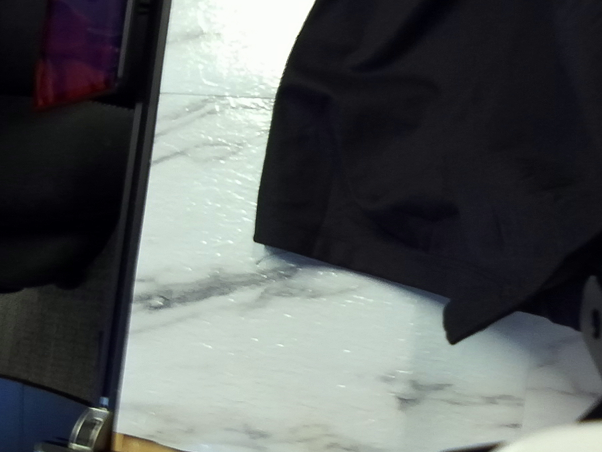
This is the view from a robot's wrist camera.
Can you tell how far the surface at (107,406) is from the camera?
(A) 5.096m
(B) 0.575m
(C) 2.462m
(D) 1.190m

(B)

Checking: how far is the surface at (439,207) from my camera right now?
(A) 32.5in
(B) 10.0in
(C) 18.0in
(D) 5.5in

(C)

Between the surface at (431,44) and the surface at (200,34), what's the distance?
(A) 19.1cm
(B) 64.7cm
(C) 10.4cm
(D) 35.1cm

(A)

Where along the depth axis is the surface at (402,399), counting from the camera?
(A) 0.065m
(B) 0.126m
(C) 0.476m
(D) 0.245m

(C)

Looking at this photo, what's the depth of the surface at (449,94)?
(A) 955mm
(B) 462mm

(B)

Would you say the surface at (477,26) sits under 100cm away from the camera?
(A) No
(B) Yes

(B)

